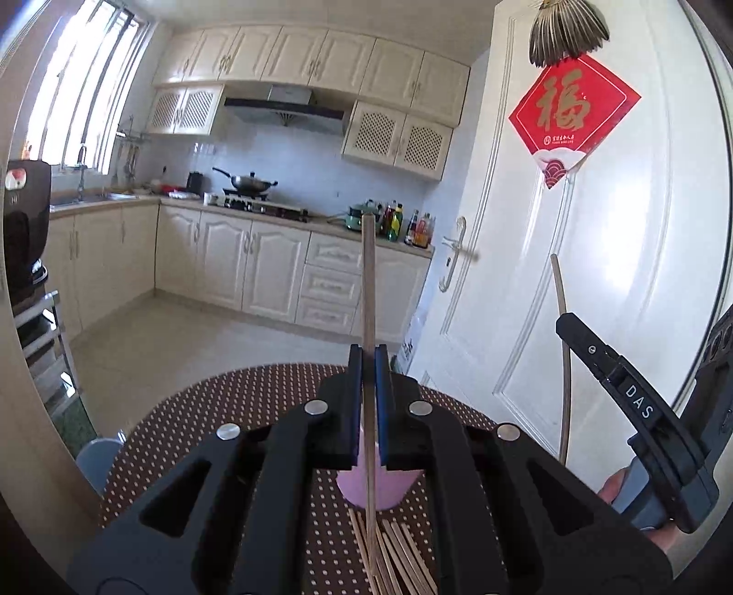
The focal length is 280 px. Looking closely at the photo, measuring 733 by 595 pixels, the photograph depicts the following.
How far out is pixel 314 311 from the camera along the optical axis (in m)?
1.900

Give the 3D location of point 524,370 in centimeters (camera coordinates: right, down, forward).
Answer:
(32.6, 18.3, 52.2)

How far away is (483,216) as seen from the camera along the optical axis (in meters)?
0.764

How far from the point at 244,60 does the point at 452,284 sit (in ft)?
6.897

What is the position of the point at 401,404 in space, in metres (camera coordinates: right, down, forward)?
(0.009, 0.037, 0.081)

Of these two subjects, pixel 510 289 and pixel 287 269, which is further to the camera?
pixel 287 269

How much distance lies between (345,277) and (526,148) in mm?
1403

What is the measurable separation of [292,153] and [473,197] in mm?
1703

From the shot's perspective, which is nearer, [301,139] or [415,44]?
[415,44]

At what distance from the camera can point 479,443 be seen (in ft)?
0.220

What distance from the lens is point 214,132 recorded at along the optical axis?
174.0 centimetres

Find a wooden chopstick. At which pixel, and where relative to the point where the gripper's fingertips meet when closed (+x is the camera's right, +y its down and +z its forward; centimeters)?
(369, 283), offset (0.0, -3.5, 0.6)

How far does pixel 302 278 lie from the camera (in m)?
1.822

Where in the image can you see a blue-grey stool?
(97, 457)

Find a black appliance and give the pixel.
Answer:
[24, 219]

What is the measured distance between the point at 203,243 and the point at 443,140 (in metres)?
1.844

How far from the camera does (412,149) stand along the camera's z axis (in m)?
1.866

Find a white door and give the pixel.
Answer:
(619, 274)

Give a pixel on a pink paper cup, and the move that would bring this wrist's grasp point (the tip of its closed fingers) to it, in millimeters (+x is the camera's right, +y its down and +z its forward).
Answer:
[389,490], offset (18, 157, 83)

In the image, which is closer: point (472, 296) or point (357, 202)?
point (472, 296)

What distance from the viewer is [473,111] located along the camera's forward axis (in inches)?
61.03

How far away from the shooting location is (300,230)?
1.727 m

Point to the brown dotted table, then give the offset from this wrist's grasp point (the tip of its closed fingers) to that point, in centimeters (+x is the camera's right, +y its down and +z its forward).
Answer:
(220, 412), offset (-19.1, 12.9, 16.9)
